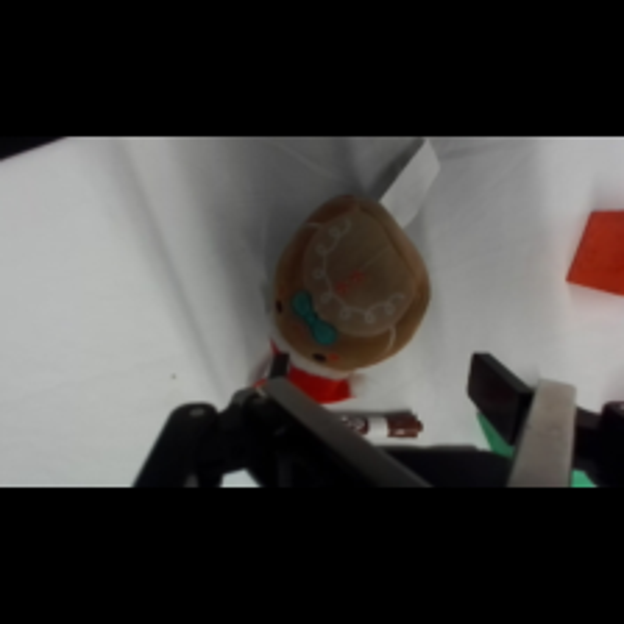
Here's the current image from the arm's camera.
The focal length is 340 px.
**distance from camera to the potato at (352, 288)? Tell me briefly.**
The potato at (352, 288) sits about 179 millimetres away.

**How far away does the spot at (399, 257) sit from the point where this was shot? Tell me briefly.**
Maybe 182 millimetres.

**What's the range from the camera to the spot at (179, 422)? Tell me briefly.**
97 millimetres from the camera.

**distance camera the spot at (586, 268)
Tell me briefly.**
It's 252 millimetres away.

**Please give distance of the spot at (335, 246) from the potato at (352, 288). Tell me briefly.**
It comes to 24 millimetres.

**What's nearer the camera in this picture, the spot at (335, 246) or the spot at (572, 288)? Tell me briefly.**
The spot at (335, 246) is the nearer one.

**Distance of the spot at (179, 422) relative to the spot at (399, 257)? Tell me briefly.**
It comes to 136 millimetres.

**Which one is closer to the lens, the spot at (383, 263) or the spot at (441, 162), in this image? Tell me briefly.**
The spot at (383, 263) is nearer.

